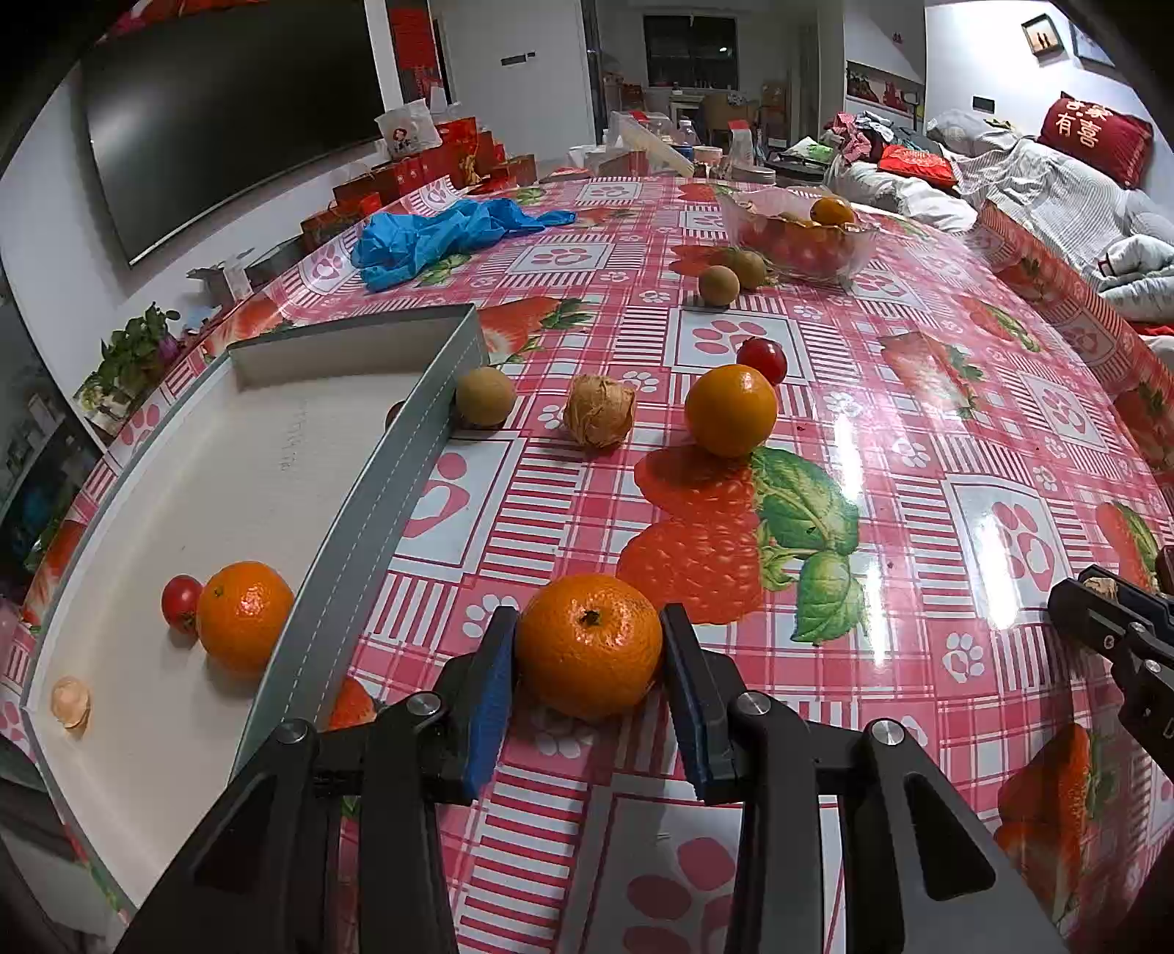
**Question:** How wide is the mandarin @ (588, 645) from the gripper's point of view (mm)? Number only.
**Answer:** 35

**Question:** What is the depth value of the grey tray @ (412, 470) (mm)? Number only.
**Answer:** 163

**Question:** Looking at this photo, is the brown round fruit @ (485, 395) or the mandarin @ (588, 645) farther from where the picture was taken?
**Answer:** brown round fruit

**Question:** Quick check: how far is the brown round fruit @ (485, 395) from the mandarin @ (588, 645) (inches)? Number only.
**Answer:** 4.7

